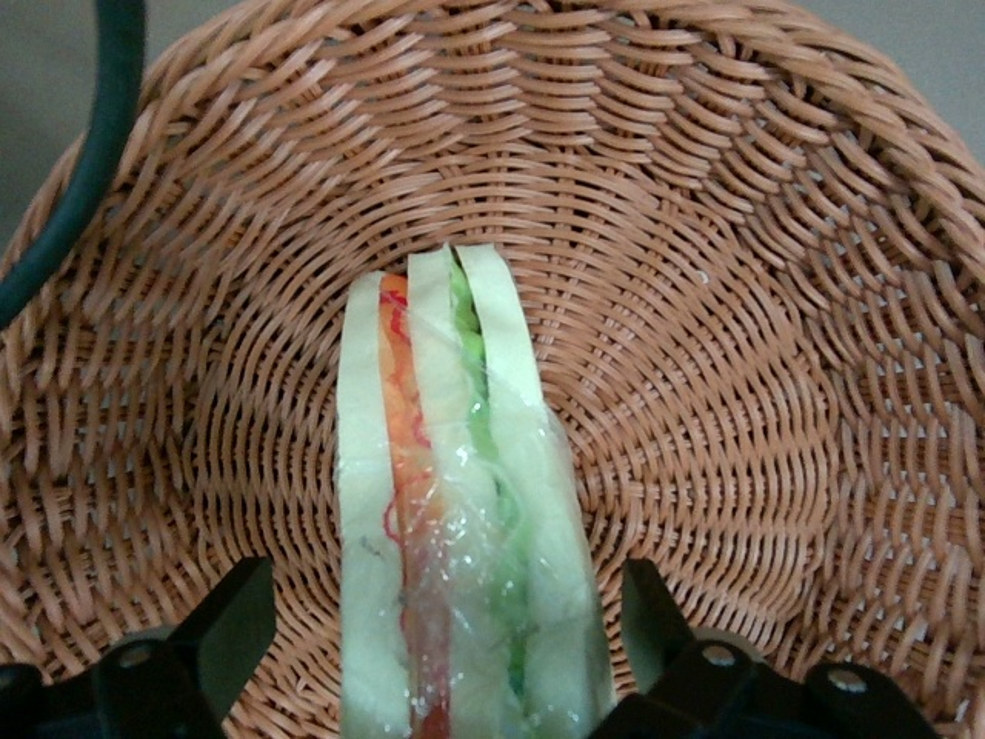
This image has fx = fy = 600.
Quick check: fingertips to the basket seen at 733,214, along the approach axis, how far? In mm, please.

33

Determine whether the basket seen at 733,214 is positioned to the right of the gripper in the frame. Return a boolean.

true

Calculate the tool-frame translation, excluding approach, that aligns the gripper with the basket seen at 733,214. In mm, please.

right by 84, up by 98

